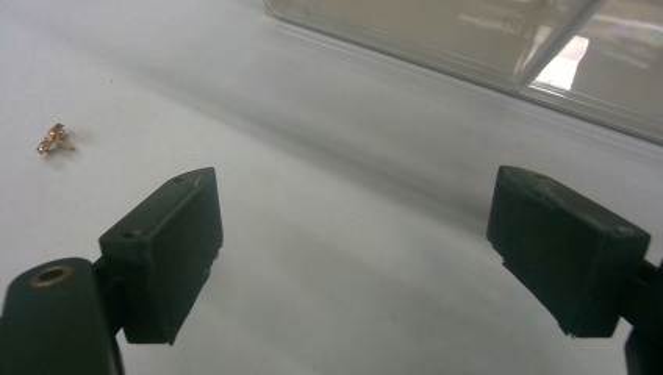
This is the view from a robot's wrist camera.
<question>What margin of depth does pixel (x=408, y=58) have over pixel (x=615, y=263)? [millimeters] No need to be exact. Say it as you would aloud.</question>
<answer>one hundred four millimetres</answer>
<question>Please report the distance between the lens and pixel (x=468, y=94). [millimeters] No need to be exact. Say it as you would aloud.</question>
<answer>one hundred fifty-seven millimetres</answer>
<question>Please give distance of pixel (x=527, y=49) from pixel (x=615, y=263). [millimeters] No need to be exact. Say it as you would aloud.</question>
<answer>one hundred forty-two millimetres</answer>
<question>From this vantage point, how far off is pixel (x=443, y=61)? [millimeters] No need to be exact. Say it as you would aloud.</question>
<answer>one hundred sixty-five millimetres</answer>
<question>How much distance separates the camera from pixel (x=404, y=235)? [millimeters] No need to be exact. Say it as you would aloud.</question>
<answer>one hundred twenty-five millimetres</answer>
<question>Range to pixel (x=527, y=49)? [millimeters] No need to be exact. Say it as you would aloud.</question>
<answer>one hundred sixty-nine millimetres</answer>
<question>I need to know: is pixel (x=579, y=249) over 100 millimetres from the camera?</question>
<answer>no</answer>
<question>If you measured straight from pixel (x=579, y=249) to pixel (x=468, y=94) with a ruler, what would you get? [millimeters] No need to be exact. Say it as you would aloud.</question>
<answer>one hundred six millimetres</answer>
